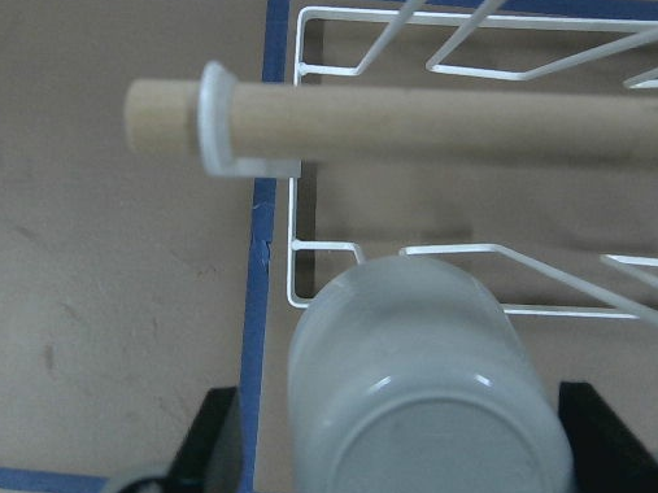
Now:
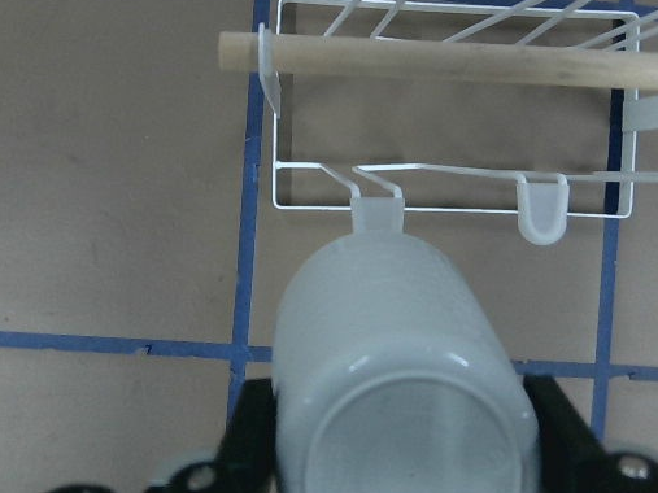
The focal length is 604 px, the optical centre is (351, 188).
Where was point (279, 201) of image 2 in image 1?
[298, 293]
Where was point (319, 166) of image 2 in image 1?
[353, 248]
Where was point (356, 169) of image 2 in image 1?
[403, 252]
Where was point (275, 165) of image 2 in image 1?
[292, 245]
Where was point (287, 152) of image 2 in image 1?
[309, 225]
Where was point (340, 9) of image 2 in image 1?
[383, 27]
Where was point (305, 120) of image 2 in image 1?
[335, 180]
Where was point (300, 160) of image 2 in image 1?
[326, 238]
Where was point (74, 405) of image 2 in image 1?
out of view
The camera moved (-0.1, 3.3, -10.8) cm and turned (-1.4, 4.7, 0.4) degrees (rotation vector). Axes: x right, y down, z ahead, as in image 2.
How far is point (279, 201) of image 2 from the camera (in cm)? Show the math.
In image 1: (298, 293)
Lens distortion: small
Corrected for the turn = (298, 293) rotated by (1.4, -4.7, -0.4) degrees = (249, 279)
Shift in y = 279 - 201 = 78 px
Pixels from centre = 279 - 188 = 91 px
Depth = (focal length * move down - pixels from centre * move ahead) / shift = (604 * 3.3 - 91 * (-10.8)) / 78 = (1993.2 - (-982.8)) / 78 = 2976 / 78 = 38.2 cm
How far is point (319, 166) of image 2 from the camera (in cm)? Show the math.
In image 1: (353, 248)
Lens distortion: small
Corrected for the turn = (353, 248) rotated by (1.4, -4.7, -0.4) degrees = (304, 233)
Shift in y = 233 - 166 = 67 px
Pixels from centre = 233 - 188 = 45 px
Depth = (focal length * move down - pixels from centre * move ahead) / shift = (604 * 3.3 - 45 * (-10.8)) / 67 = (1993.2 - (-486)) / 67 = 2479.2 / 67 = 37.0 cm
